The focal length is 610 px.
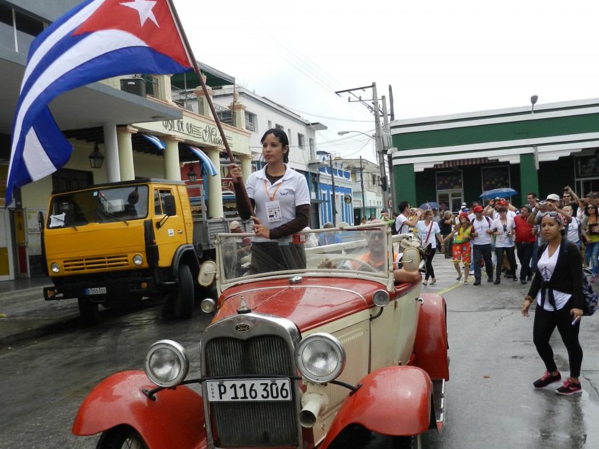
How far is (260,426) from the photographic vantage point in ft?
9.65

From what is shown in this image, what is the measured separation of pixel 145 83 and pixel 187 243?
953 cm

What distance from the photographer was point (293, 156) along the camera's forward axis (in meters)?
40.0

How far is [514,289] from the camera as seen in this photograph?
40.3 ft

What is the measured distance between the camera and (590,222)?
42.4 feet

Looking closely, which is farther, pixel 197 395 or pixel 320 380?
pixel 197 395

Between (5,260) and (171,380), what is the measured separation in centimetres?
1533

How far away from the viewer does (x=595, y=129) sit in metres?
28.6

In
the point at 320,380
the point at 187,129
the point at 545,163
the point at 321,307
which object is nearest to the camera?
the point at 320,380

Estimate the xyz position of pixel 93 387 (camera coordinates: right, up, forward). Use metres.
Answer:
(-2.11, -1.66, 6.11)

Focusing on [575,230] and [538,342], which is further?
[575,230]

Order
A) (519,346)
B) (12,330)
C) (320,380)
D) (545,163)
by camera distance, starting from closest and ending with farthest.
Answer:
(320,380), (519,346), (12,330), (545,163)

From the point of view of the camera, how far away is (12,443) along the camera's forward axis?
183 inches

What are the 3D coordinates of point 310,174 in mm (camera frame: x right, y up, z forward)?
(750, 3521, 43369)

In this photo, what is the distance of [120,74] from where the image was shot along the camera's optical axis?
4664 millimetres

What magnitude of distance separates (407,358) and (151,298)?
6690 millimetres

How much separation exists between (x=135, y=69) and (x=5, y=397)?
12.0 feet

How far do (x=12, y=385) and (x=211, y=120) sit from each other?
60.9 ft

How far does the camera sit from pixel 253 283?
397 cm

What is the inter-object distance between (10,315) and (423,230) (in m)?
8.82

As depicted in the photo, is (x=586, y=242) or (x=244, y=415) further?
(x=586, y=242)

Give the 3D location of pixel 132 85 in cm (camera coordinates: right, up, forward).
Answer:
(-468, 388, 1708)

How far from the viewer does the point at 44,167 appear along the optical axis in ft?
15.9
